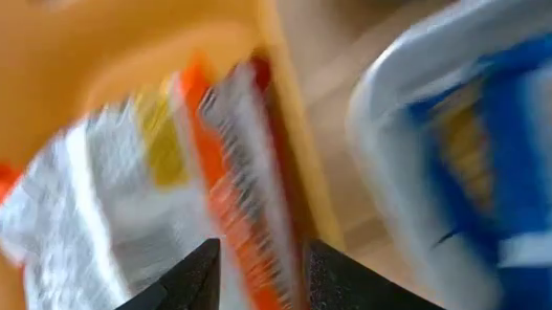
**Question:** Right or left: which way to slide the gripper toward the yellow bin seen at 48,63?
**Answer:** Left.

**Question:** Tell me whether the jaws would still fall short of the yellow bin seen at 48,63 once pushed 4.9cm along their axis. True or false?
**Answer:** True.

